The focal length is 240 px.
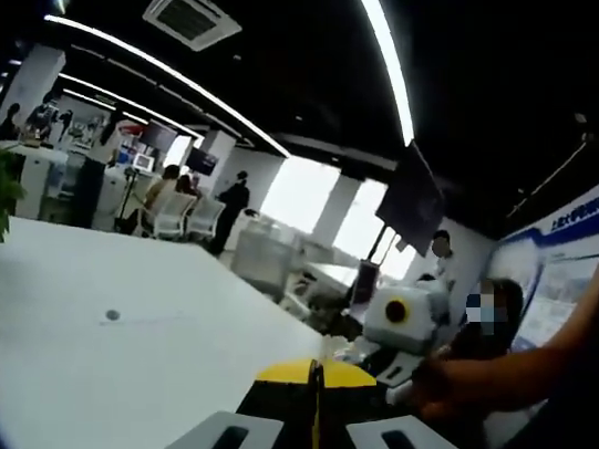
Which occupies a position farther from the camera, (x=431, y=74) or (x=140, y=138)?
(x=140, y=138)

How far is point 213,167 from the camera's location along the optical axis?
3.67 meters

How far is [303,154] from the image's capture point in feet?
18.35

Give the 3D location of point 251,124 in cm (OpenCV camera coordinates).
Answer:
(-99.9, -207.6, 447.6)

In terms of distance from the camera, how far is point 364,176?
197.56 inches

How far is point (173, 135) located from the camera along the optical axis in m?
3.00

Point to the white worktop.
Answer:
(84, 359)

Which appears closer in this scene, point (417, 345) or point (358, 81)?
point (417, 345)

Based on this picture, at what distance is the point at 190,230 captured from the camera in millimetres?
2945

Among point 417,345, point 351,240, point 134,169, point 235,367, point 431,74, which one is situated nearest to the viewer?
point 417,345

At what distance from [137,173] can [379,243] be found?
3291mm

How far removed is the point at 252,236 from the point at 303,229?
369.2 centimetres

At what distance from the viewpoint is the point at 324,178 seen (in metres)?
5.41

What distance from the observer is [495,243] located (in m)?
3.33

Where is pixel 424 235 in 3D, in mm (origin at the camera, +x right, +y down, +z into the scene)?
(657, 44, 1114)

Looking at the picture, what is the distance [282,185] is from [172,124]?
4.01 metres

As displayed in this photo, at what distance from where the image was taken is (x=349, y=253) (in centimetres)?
476.6

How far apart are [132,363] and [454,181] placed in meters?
4.30
